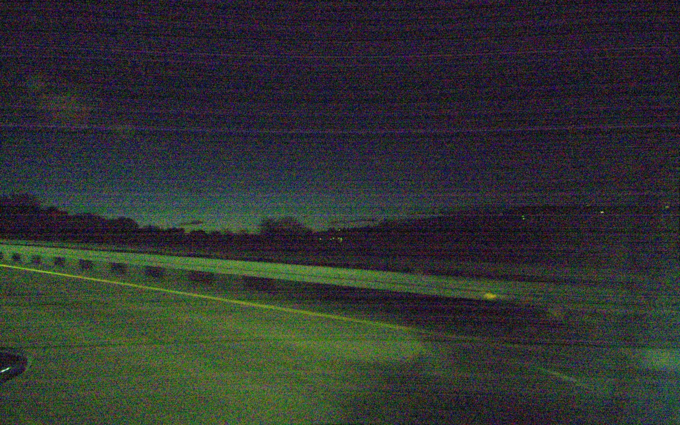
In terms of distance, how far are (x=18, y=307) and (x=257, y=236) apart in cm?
3449

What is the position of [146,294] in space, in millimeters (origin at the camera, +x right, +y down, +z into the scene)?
(-4057, 1526, 7263)

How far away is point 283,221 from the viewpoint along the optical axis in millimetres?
45442

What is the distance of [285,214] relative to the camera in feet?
147

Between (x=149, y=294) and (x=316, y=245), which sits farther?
(x=316, y=245)

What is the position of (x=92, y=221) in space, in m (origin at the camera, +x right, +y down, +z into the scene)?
(-22.18, 0.24, 31.19)

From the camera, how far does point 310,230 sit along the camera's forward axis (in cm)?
4824

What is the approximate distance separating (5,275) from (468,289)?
184 feet

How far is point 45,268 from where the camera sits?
37.7 ft

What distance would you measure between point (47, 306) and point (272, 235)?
3653 centimetres

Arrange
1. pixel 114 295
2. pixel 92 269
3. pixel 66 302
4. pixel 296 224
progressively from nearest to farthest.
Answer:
pixel 66 302
pixel 114 295
pixel 92 269
pixel 296 224

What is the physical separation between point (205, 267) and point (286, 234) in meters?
36.4

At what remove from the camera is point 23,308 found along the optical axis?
614 cm

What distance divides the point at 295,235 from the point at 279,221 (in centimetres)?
447

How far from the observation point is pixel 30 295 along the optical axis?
732 centimetres

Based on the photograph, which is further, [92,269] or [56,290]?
[92,269]

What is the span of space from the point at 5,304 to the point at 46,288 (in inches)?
66.1

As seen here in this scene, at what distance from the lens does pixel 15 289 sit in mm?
7882

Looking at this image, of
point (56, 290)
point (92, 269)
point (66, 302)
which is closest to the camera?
point (66, 302)

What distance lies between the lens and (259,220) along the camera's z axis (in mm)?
45120

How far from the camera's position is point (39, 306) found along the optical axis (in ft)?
20.8

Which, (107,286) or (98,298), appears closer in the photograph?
(98,298)

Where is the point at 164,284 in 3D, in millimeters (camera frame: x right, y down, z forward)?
(-4298, 1549, 8508)
